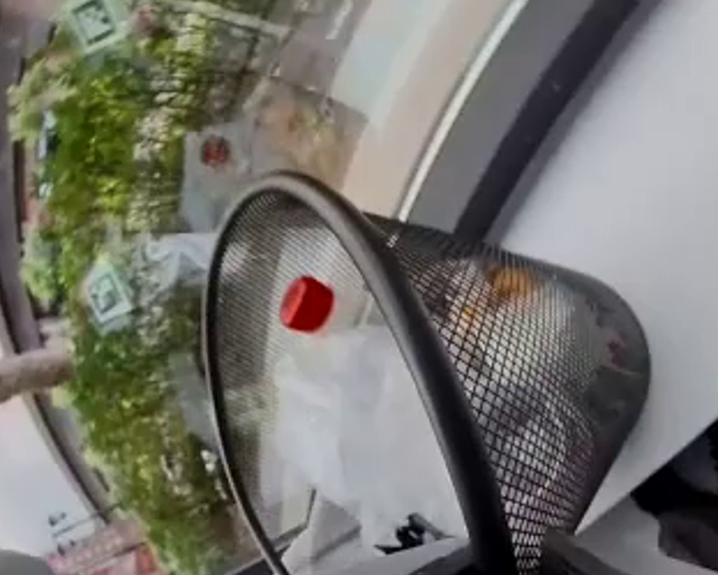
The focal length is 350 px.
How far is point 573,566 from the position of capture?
0.181 ft

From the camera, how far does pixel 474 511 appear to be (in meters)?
0.072

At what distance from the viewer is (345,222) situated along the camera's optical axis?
0.112 m

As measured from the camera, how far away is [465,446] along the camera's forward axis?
0.077 meters

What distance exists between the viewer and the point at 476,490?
0.240 ft

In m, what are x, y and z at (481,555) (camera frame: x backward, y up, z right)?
(-0.069, -0.068, 0.026)

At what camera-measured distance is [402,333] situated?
3.53 inches

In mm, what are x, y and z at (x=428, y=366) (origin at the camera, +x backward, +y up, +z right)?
(-84, -19, 16)

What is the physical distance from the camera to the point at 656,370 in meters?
0.194

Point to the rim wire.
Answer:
(458, 449)

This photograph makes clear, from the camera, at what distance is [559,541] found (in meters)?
0.067
